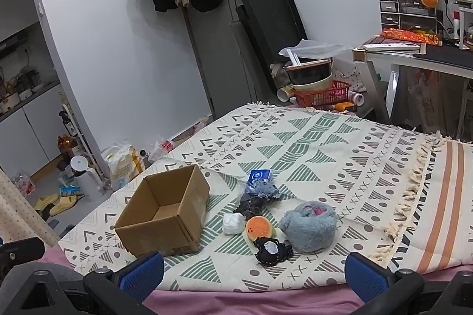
> Using the wrist camera's axes, express the position of the orange round plush at column 259, row 227 relative to the cardboard box at column 154, row 222 as left/right, up/down and forward/back distances. (in inches)
7.6 inches right; 0.4 inches down; 1.0 inches forward
> Is the grey fluffy plush at column 311, row 232 wider than 2 inches in width?
yes
> For the blue tag at column 265, row 176 to reach the location of the cardboard box at column 154, row 222, what distances along the camera's left/right, up/down and forward/back are needed? (in inches)
8.2 inches left; 3.5 inches down; 5.2 inches back
> To be centred horizontally in the shot, must the grey fluffy plush at column 311, row 232 move to the right or to the left?
left
> With respect to the grey fluffy plush at column 311, row 232, does the blue tag appear down or up in the frame?
up
